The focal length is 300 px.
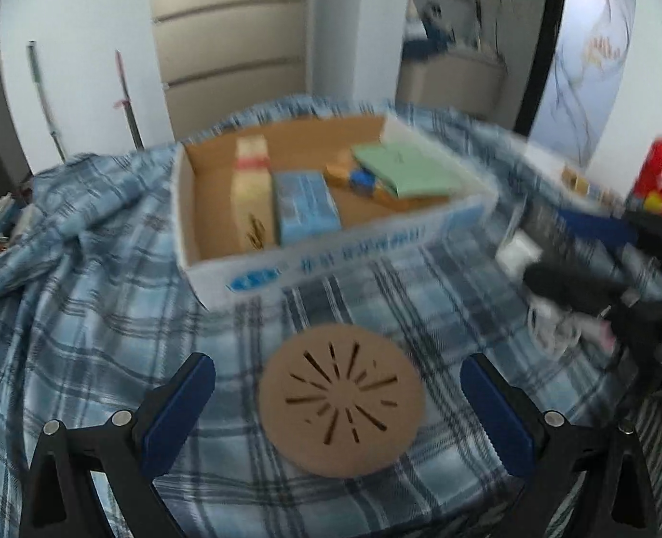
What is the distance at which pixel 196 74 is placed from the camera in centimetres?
76.3

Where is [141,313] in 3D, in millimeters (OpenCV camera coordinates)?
(-128, 30, 169)

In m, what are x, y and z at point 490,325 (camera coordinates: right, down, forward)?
(0.106, 0.038, 0.175)

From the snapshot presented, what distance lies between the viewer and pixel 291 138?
0.966ft

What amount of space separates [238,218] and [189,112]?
0.967 meters

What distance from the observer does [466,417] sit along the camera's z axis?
5.29 inches

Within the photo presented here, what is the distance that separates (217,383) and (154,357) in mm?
47

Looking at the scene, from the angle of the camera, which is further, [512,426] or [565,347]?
[565,347]

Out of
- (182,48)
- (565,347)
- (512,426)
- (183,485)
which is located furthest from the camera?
(182,48)

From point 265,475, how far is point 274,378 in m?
0.050

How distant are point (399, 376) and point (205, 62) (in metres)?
1.062

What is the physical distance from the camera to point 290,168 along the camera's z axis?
286 millimetres

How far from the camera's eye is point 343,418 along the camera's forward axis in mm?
121

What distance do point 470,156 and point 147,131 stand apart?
60.23 inches

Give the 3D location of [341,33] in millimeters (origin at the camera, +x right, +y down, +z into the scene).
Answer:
(40, -1060, 1023)

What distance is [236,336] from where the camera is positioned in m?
0.164

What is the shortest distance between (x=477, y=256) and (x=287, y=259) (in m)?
0.152

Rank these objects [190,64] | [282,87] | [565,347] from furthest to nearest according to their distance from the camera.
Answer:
[282,87] > [190,64] > [565,347]

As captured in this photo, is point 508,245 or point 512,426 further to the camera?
point 508,245

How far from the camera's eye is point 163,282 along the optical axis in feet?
0.620

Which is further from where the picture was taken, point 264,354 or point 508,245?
point 264,354

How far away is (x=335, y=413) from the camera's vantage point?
123mm

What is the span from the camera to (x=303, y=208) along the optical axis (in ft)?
0.665
